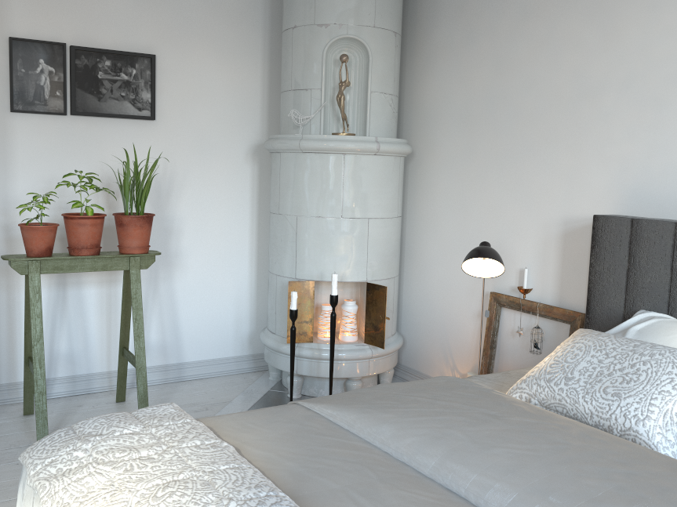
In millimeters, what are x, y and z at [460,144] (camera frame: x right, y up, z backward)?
(610, 547, -3503)

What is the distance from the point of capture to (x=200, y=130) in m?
3.73

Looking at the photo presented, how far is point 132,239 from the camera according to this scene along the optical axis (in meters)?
3.09

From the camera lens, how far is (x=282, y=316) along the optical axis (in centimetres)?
357

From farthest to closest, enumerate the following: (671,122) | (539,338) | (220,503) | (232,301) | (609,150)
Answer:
(232,301)
(539,338)
(609,150)
(671,122)
(220,503)

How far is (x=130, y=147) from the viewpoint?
355 cm

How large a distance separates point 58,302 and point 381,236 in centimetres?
165

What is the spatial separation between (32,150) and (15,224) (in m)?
0.37

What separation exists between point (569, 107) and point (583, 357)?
1362 mm

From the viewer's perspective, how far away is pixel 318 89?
3391 mm

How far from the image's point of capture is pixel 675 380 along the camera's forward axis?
1.74 metres

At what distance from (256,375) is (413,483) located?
259cm

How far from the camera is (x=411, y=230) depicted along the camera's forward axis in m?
3.87

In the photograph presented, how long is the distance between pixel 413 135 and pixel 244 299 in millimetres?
1329

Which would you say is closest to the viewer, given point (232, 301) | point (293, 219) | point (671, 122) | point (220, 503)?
point (220, 503)

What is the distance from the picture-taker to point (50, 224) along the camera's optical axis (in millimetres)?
3004

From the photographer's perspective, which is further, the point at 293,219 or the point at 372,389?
the point at 293,219

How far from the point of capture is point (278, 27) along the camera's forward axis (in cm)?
390

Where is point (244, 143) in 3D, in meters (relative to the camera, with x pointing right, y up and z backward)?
(-0.53, 0.61, -3.88)

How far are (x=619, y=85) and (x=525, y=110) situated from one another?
1.57 ft

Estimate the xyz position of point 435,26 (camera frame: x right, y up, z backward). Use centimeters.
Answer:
(51, 119, -363)

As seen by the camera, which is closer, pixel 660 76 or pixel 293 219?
pixel 660 76

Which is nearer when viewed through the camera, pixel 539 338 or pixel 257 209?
pixel 539 338
